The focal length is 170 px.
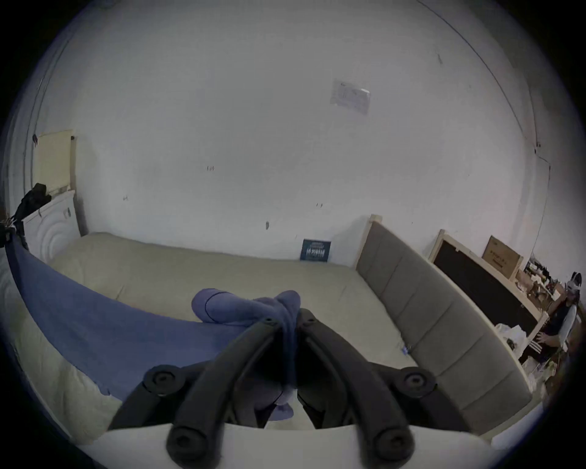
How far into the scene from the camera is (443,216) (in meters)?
1.104

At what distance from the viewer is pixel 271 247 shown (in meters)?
1.013

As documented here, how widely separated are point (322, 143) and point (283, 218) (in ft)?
1.491

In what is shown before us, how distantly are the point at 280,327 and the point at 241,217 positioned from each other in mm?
883

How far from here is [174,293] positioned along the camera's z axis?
23.11 inches

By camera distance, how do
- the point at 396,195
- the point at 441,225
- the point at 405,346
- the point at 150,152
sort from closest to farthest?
the point at 405,346 < the point at 150,152 < the point at 396,195 < the point at 441,225

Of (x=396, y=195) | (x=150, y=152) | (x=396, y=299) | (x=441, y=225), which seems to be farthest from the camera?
(x=441, y=225)

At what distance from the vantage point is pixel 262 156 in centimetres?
80.3

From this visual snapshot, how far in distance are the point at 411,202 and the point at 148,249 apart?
1.720 m

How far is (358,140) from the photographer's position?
81.4 centimetres

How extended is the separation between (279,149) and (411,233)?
3.598ft

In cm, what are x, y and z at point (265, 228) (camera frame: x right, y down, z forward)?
(-15.5, -3.4, 96.1)

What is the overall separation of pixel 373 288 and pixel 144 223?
54.76 inches

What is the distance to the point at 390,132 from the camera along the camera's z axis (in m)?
0.799

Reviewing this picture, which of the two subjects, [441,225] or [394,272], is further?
[441,225]

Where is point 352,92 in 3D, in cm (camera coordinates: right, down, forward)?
(32.2, -76.8, 69.0)

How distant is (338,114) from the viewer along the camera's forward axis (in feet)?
2.447

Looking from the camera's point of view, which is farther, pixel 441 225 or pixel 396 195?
pixel 441 225

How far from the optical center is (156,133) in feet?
2.131

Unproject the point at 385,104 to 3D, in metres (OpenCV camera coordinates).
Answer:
(0.536, -0.752, 0.725)

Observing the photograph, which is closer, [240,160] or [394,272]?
[394,272]

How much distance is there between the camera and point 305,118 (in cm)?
74.4

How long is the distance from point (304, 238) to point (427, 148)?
1.056m
